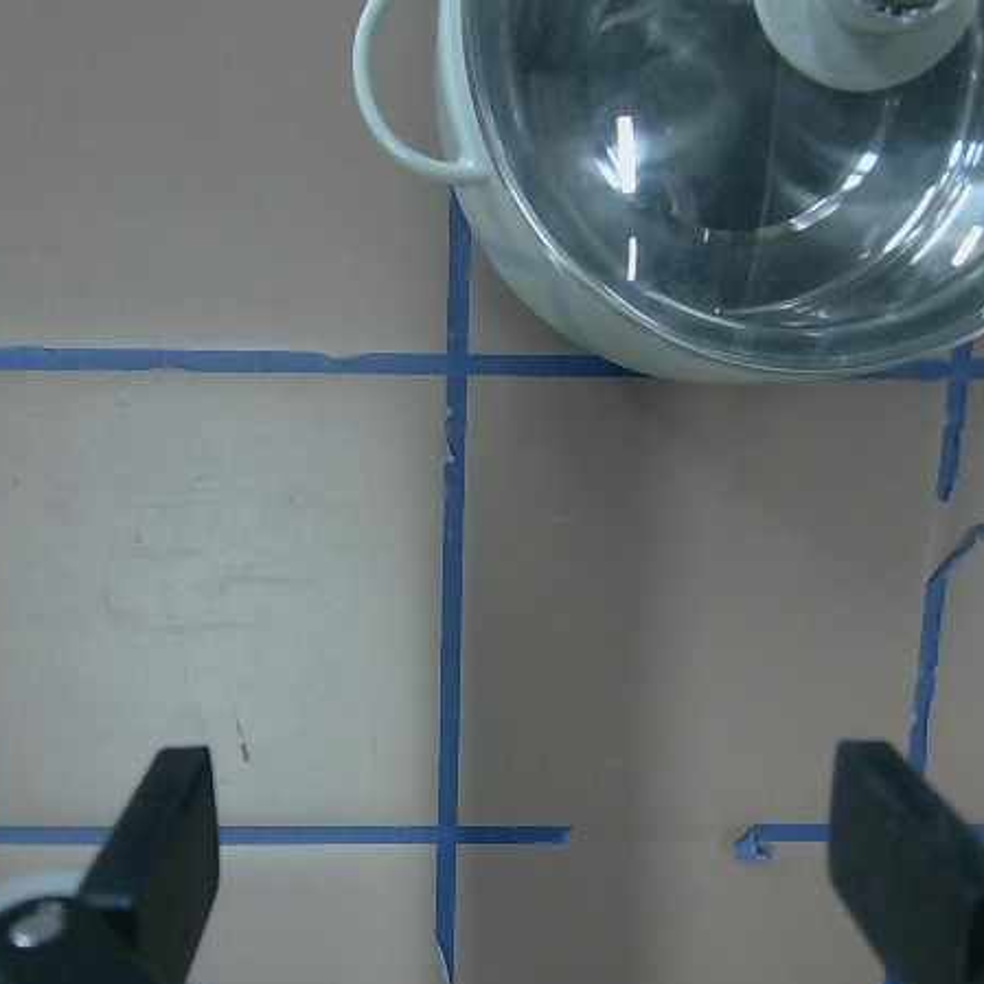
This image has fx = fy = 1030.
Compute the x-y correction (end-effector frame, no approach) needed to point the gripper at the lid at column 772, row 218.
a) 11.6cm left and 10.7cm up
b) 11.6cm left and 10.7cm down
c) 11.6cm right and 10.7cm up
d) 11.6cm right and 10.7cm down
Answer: c) 11.6cm right and 10.7cm up
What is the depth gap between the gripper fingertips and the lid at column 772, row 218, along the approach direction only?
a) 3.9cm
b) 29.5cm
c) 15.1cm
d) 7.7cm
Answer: b) 29.5cm
